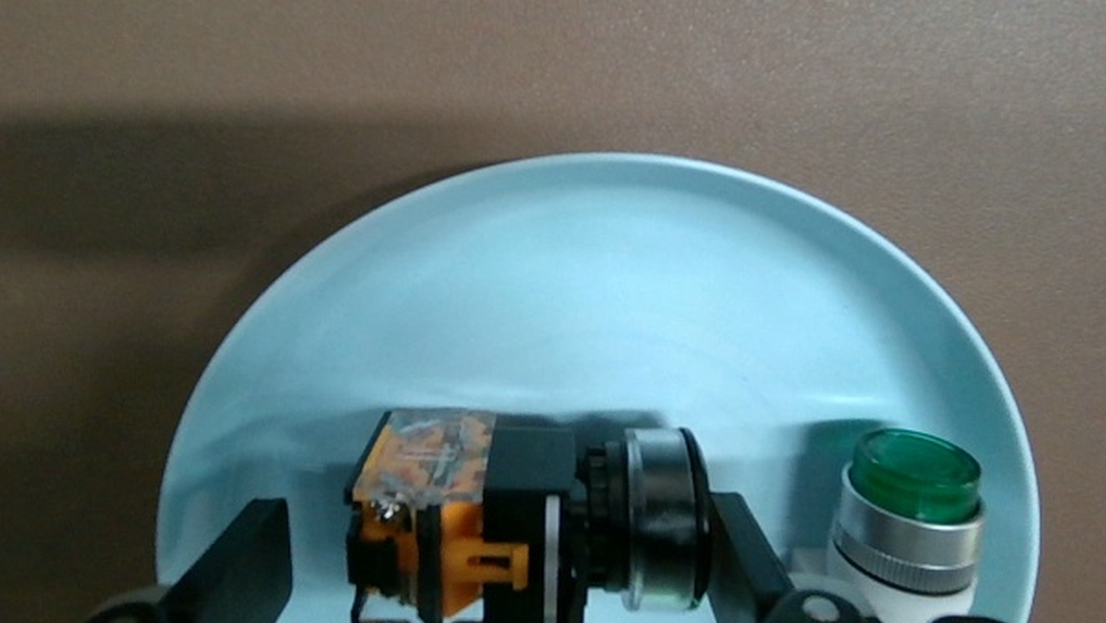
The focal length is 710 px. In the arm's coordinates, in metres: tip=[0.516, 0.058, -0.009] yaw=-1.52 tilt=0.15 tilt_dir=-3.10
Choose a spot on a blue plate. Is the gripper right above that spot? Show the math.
Blue plate: pixel (559, 254)
Where the gripper would land: (501, 511)
Error right in the picture ≈ 0.015 m
Error up in the picture ≈ 0.061 m
Picture right, in the arm's axes = (cos(yaw), sin(yaw)) = (cos(-1.52), sin(-1.52)) = (0.051, -0.999)
Picture up, in the arm's axes = (-sin(yaw), cos(yaw)) = (0.999, 0.051)
Move = error right × picture right + error up × picture up = 0.015 × (0.051, -0.999) + 0.061 × (0.999, 0.051) = (0.062, -0.012) m
New position = tip + move = (0.516, 0.058) + (0.062, -0.012) = (0.578, 0.046) m
Distance to move = √(0.062² + (-0.012)²) = 0.063 m
Lined up (within 0.02 m)? 0.063 ≥ 0.02, so no
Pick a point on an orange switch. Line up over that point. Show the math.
Orange switch: pixel (520, 530)
Where the gripper would land: (501, 511)
Error right in the picture ≈ 0.007 m
Error up in the picture ≈ 0.019 m, ignoring height (the point only appears below the landing spot because of the viewpoint)
Picture right, in the arm's axes = (cos(yaw), sin(yaw)) = (cos(-1.52), sin(-1.52)) = (0.051, -0.999)
Picture up, in the arm's axes = (-sin(yaw), cos(yaw)) = (0.999, 0.051)
Move = error right × picture right + error up × picture up = 0.007 × (0.051, -0.999) + 0.019 × (0.999, 0.051) = (0.019, -0.006) m
New position = tip + move = (0.516, 0.058) + (0.019, -0.006) = (0.535, 0.052) m
Distance to move = √(0.019² + (-0.006)²) = 0.01992 m
Already lined up (within 0.02 m)? 0.01992 < 0.02, so yes
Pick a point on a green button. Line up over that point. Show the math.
Green button: pixel (906, 519)
Where the gripper would land: (501, 511)
Error right in the picture ≈ 0.082 m
Error up in the picture ≈ 0.012 m
Picture right, in the arm's axes = (cos(yaw), sin(yaw)) = (cos(-1.52), sin(-1.52)) = (0.051, -0.999)
Picture up, in the arm's axes = (-sin(yaw), cos(yaw)) = (0.999, 0.051)
Move = error right × picture right + error up × picture up = 0.082 × (0.051, -0.999) + 0.012 × (0.999, 0.051) = (0.016, -0.081) m
New position = tip + move = (0.516, 0.058) + (0.016, -0.081) = (0.532, -0.023) m
Distance to move = √(0.016² + (-0.081)²) = 0.083 m
Already lined up (within 0.02 m)? 0.083 ≥ 0.02, so no
